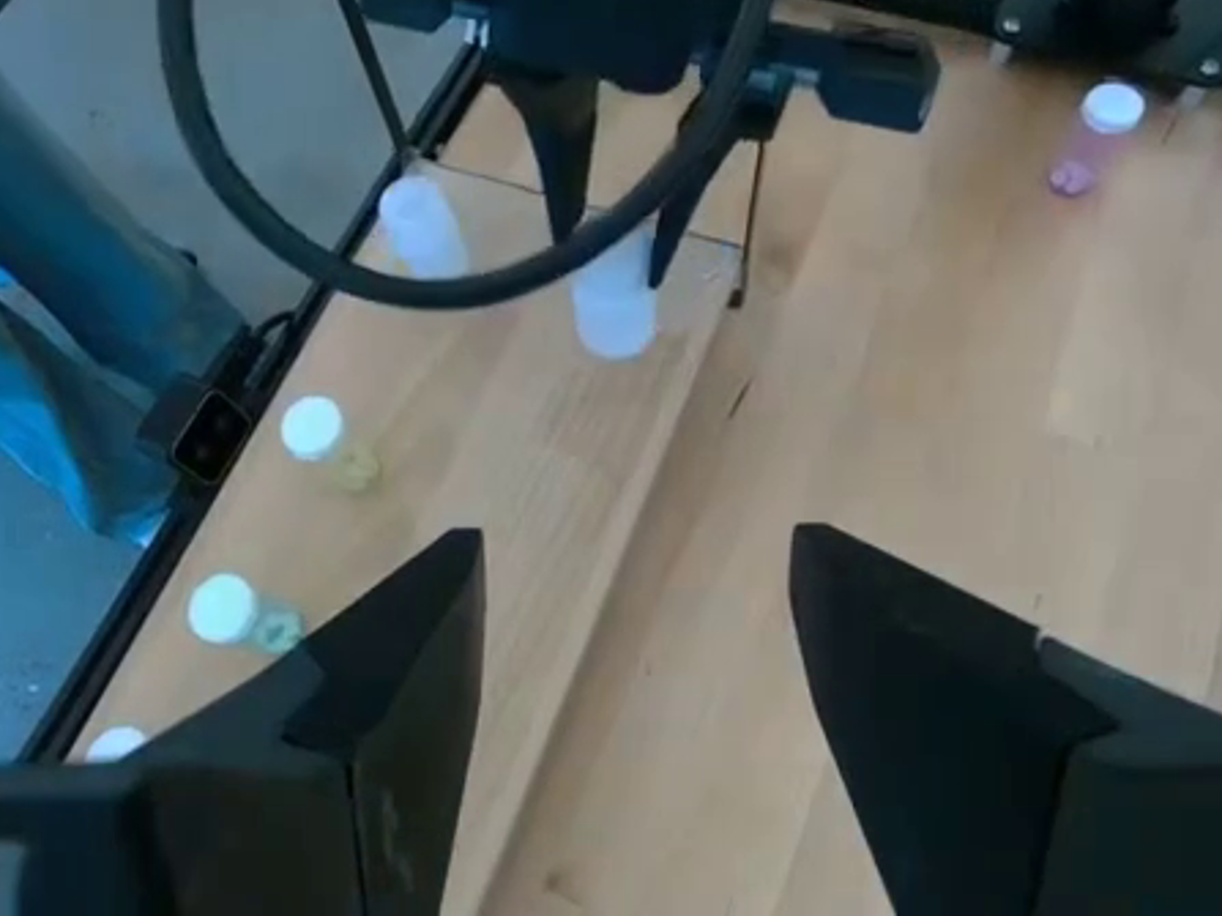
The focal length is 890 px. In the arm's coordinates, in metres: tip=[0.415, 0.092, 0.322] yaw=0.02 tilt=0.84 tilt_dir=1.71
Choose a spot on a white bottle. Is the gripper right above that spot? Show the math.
White bottle: pixel (613, 296)
Going straight down, the gripper lands at: (685, 793)
Offset right in the picture ≈ -0.016 m
Offset up in the picture ≈ 0.164 m
Picture right, in the arm's axes = (cos(yaw), sin(yaw)) = (cos(0.02), sin(0.02)) = (1.000, 0.020)
Picture up, in the arm's axes = (-sin(yaw), cos(yaw)) = (-0.020, 1.000)
Move = offset right × picture right + offset up × picture up = -0.016 × (1.000, 0.020) + 0.164 × (-0.020, 1.000) = (-0.019, 0.164) m
Target = tip + move = (0.415, 0.092) + (-0.019, 0.164) = (0.396, 0.256) m
Distance to move = √((-0.019)² + 0.164²) = 0.165 m
Lined up (within 0.02 m)? 0.165 ≥ 0.02, so no
